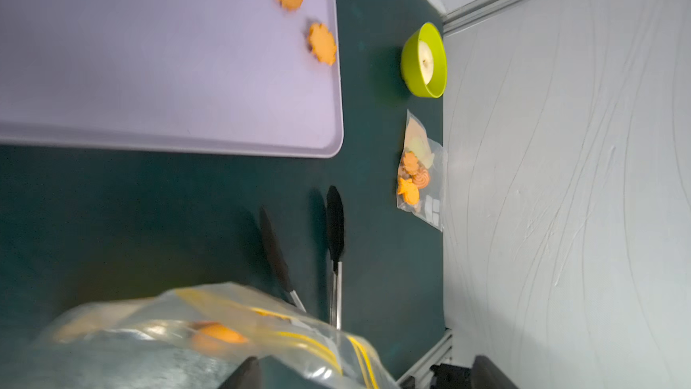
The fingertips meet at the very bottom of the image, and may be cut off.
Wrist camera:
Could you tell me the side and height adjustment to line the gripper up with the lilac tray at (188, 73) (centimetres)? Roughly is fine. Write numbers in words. left fifteen centimetres, up nine centimetres
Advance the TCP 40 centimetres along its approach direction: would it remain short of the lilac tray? no
